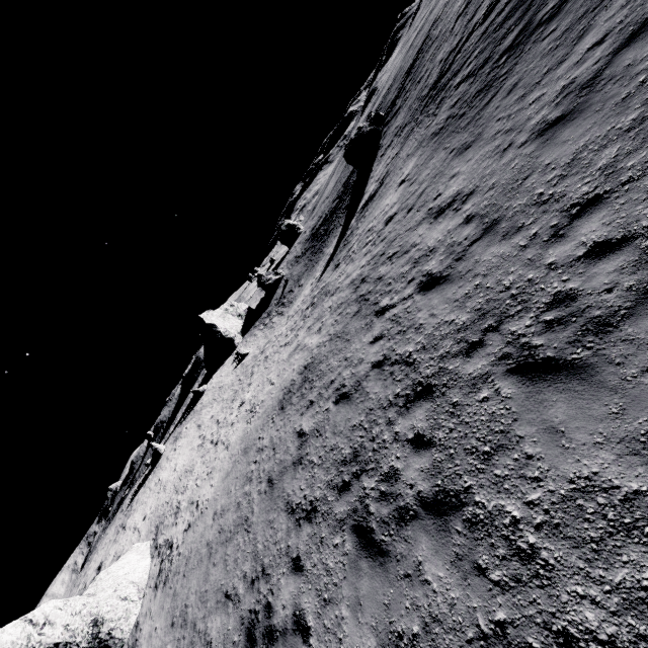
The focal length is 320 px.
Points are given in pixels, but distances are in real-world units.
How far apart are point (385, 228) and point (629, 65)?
9896 mm

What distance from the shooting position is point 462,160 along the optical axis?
35.0ft

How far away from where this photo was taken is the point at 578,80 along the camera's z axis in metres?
6.96

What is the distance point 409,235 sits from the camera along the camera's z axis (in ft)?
38.4

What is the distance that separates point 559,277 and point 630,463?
2828mm

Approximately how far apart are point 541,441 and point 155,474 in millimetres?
37024

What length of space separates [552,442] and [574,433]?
273 millimetres

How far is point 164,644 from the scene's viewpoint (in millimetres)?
10695

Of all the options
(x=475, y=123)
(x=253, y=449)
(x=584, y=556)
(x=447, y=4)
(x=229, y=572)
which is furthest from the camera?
(x=447, y=4)

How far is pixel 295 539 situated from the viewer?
25.5ft

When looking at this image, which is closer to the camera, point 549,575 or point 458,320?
point 549,575

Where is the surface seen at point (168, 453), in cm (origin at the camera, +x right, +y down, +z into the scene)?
(-1658, 1377, 3456)

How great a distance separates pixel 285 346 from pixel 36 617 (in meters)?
17.1

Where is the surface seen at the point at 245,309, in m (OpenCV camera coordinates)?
(-13.75, -2.57, 56.78)

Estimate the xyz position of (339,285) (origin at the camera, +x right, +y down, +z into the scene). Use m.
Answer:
(0.89, -2.21, 18.39)

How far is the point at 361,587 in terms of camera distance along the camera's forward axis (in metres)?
5.34

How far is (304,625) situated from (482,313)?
6.71 metres

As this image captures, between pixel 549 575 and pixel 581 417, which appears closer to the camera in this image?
pixel 549 575

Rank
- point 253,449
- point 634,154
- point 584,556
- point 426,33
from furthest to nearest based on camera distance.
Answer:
point 426,33, point 253,449, point 634,154, point 584,556

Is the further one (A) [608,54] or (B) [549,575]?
(A) [608,54]

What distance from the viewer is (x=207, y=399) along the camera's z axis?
40.1 meters

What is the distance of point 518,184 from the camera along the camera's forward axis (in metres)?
7.11

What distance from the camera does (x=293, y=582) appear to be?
6.95 meters
